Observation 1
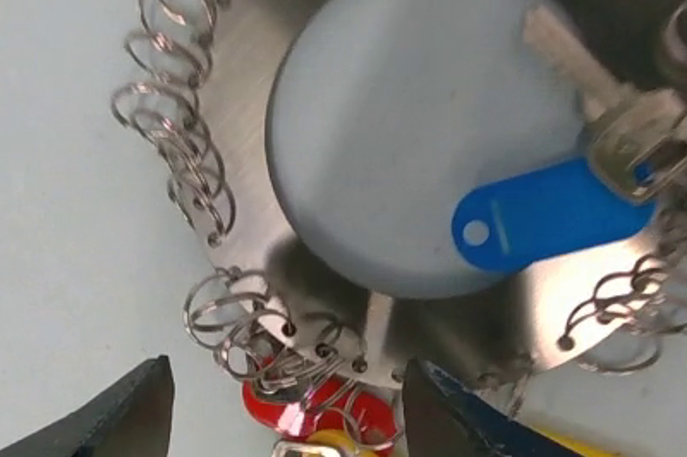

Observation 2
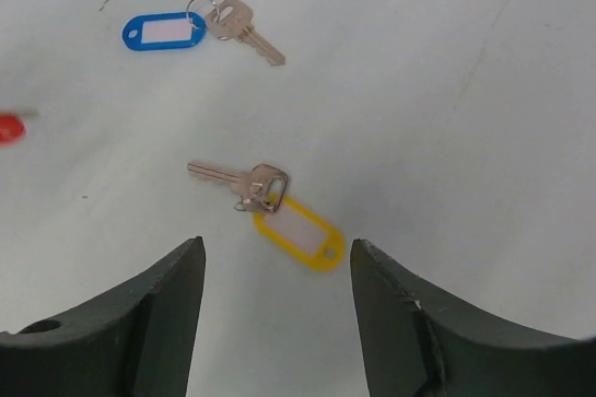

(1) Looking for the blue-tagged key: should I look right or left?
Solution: left
